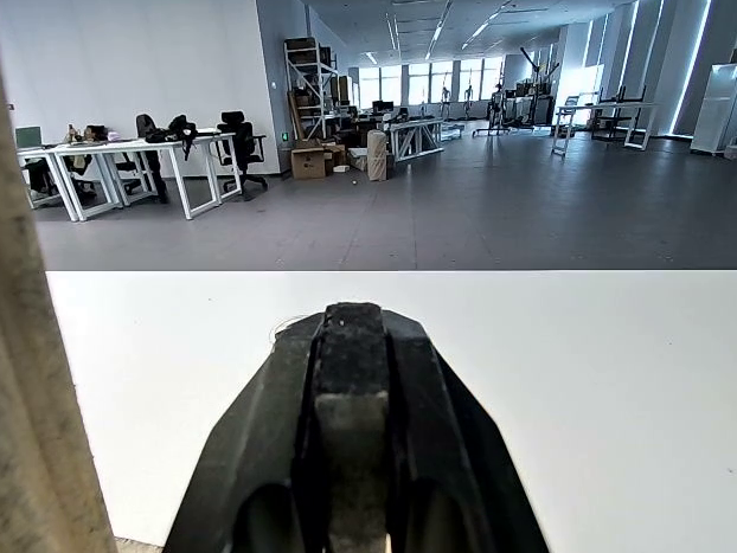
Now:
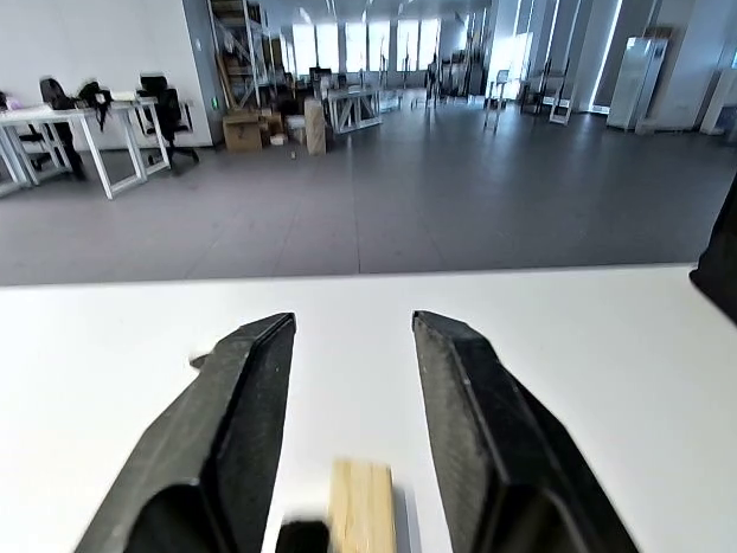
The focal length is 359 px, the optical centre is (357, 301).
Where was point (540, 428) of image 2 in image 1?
on the gripper
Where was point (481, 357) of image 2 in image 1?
on the gripper
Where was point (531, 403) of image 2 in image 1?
on the gripper
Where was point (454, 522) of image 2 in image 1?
on the gripper
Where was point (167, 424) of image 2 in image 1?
on the gripper
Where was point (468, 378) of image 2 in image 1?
on the gripper
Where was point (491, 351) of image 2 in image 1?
on the gripper
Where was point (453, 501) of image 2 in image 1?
on the gripper
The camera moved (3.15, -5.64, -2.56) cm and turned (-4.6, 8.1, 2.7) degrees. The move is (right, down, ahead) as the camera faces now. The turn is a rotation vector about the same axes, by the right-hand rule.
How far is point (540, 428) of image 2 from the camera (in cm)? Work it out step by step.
In image 1: it moves with the camera, so can't triangulate
Depth ≈ 5.8 cm
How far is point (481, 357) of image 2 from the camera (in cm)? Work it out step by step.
In image 1: it moves with the camera, so can't triangulate
Depth ≈ 6.9 cm
